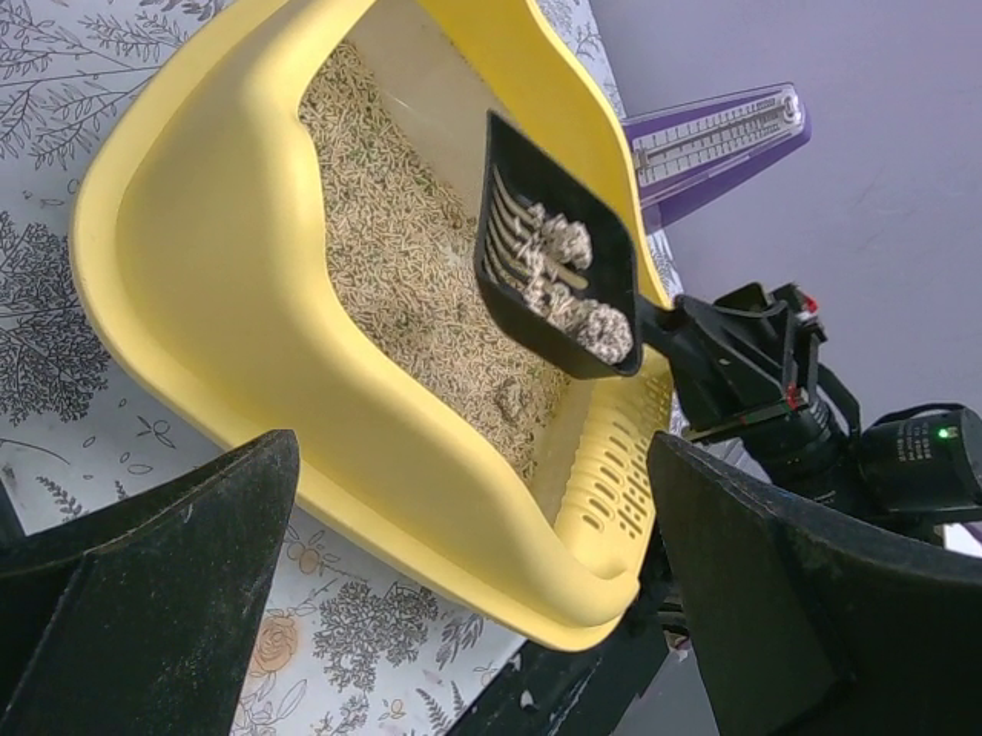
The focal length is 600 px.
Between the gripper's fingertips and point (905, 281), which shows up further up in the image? Point (905, 281)
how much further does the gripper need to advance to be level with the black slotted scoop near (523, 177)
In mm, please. Roughly 167 millimeters
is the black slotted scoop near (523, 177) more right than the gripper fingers Yes
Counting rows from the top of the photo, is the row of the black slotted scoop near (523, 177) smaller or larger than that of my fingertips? Smaller
